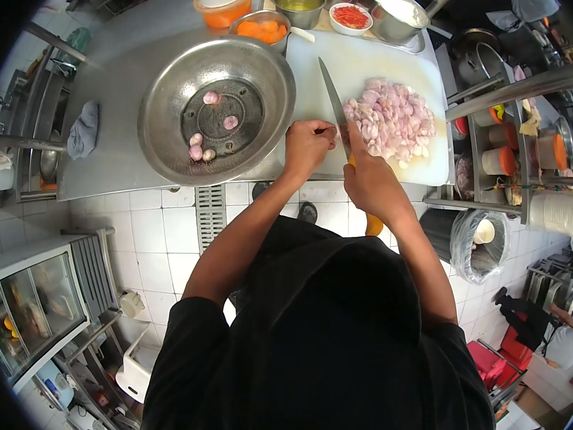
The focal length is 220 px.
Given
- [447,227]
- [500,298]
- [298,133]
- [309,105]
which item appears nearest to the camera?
[298,133]

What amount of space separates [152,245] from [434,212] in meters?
1.933

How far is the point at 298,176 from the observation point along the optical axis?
1.085 ft

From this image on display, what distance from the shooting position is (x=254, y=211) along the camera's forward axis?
13.01 inches

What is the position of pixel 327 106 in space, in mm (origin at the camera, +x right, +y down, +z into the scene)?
(79, -217, 397)

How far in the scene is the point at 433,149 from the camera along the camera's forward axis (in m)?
0.397

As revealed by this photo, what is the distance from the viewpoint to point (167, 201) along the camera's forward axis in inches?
49.82

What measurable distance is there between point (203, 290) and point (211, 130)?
0.309m

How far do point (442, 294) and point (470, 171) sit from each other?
110.8 cm

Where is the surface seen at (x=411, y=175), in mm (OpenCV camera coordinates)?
(262, -85, 404)

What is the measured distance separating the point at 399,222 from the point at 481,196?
0.954 m

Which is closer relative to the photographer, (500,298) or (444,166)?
(444,166)

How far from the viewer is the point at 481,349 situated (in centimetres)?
124.0

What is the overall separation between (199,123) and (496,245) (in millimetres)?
1538

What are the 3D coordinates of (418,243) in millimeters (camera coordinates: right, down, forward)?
(172, 37, 249)

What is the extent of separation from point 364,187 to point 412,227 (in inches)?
3.29

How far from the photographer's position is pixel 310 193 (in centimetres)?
126.7

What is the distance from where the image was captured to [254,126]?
41.2 centimetres

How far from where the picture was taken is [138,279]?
4.228ft

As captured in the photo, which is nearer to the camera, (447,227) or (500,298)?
(447,227)

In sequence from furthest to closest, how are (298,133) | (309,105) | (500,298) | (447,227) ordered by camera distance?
(500,298) > (447,227) > (309,105) > (298,133)

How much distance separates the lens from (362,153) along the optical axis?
28.8 centimetres
